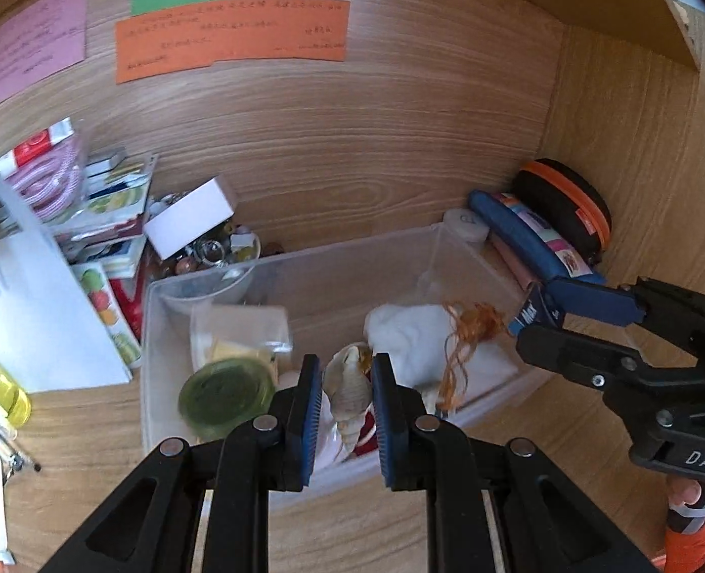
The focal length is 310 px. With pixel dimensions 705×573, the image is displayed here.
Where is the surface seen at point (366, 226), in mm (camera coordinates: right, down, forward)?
(17, -72, 369)

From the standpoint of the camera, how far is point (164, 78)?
180 millimetres

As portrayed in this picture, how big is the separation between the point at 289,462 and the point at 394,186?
32.8 centimetres

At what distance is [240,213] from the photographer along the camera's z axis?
0.29 m

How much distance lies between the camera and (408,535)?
0.486 ft

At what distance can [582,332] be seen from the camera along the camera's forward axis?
291mm

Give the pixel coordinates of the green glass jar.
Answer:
(225, 396)

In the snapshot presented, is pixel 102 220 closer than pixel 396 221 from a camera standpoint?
Yes

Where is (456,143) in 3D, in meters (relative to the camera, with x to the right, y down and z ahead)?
(0.127, -0.174, 0.335)

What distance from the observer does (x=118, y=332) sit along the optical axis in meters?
0.19

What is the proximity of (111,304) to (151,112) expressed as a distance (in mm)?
164

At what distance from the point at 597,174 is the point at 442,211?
23.3cm

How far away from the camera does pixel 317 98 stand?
0.25 m

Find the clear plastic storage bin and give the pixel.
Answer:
(460, 247)

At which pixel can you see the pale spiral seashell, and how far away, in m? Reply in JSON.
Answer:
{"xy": [349, 394], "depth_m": 0.114}

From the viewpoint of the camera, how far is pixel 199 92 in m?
0.20

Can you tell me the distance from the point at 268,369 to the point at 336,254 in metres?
0.13

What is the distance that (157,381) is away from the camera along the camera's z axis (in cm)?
15.1

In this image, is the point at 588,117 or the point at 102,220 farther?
the point at 588,117
